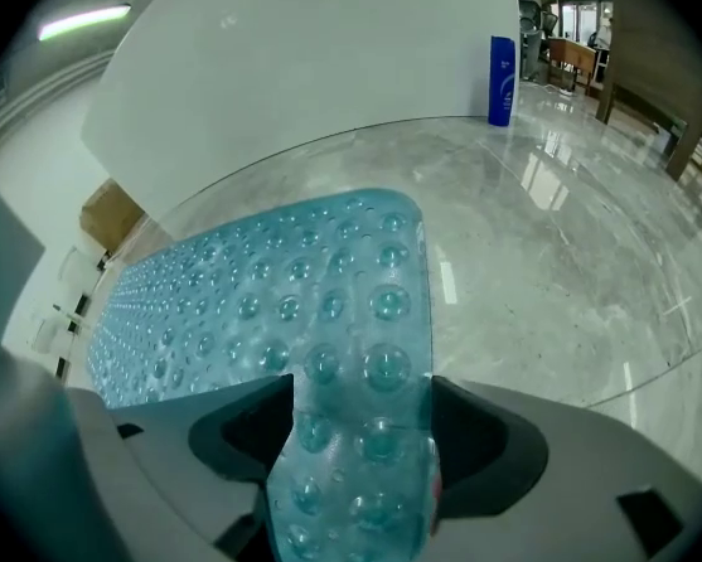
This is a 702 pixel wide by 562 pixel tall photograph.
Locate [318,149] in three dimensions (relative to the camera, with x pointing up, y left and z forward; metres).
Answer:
(0.278, 0.071, 0.357)

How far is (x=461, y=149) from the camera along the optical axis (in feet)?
0.76

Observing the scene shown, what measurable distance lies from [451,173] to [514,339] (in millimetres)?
205

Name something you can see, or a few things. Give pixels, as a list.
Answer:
- blue bottle (502, 80)

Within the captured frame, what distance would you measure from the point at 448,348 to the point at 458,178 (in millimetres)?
201

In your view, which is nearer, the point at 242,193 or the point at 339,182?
the point at 339,182

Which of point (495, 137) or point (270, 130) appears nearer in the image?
point (495, 137)

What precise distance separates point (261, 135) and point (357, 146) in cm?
27.4

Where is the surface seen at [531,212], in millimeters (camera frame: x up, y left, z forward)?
(75, -189, 148)

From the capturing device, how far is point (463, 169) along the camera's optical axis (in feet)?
0.67

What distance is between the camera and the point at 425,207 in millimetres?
185

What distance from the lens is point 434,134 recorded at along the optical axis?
0.28 metres

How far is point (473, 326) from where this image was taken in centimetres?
11.8

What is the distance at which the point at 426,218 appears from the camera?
17.7 cm

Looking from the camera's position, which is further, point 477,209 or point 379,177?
point 379,177

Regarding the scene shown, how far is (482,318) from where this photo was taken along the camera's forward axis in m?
0.12

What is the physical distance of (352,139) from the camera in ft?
1.11

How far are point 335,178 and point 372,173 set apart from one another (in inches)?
2.17
